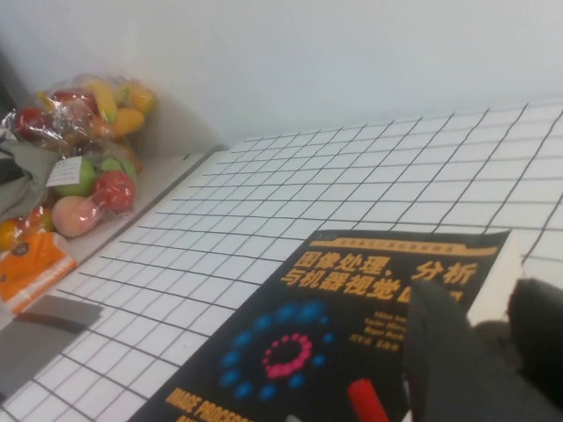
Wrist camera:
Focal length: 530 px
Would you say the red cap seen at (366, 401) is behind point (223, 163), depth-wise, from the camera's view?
Nope.

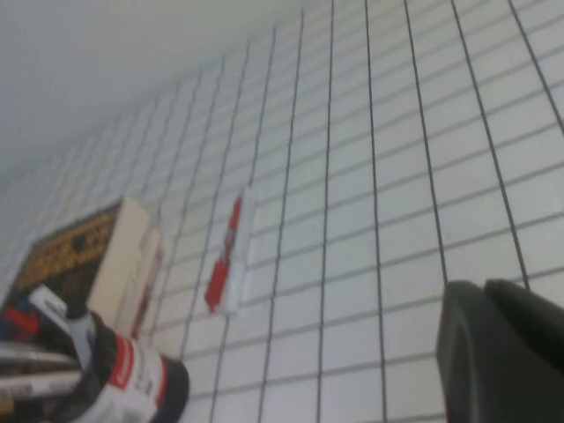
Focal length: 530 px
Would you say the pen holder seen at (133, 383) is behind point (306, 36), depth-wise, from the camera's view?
Nope.

